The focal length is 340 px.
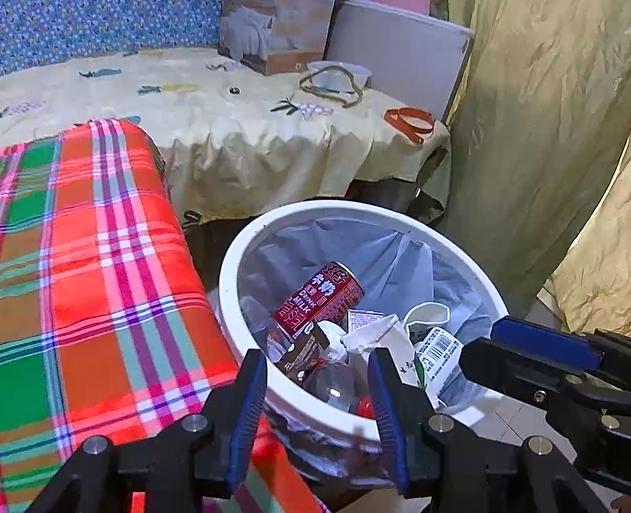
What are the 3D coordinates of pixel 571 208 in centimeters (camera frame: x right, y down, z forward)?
(69.6, -13.9, 73.2)

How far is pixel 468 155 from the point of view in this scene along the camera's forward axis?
941 millimetres

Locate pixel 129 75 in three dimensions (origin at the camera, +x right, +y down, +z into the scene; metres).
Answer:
(-0.594, -0.586, 0.868)

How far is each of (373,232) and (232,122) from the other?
43.8cm

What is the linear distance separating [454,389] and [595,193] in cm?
80.6

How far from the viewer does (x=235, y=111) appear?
27.10 inches

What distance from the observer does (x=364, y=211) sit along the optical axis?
339mm

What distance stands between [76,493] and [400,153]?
922 millimetres

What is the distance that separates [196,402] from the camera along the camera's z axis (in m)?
0.16

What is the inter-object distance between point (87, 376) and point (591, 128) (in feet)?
3.30

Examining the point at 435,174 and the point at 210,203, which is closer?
the point at 210,203

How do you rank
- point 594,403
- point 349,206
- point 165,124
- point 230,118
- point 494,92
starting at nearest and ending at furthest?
1. point 594,403
2. point 349,206
3. point 165,124
4. point 230,118
5. point 494,92

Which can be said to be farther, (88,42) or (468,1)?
(88,42)

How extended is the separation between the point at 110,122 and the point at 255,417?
46.7cm

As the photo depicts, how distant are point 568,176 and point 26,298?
3.378 feet

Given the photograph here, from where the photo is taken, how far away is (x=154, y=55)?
106.9cm

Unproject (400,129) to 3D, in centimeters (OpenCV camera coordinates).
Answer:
(22.4, -34.0, 85.1)

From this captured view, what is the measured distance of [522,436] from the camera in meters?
0.69

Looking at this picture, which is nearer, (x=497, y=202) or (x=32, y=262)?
(x=32, y=262)

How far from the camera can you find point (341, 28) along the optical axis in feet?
3.86

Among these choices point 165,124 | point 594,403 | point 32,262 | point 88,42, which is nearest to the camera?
point 594,403

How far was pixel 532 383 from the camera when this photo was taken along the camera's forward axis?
9.5 cm

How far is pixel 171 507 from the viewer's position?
0.155ft
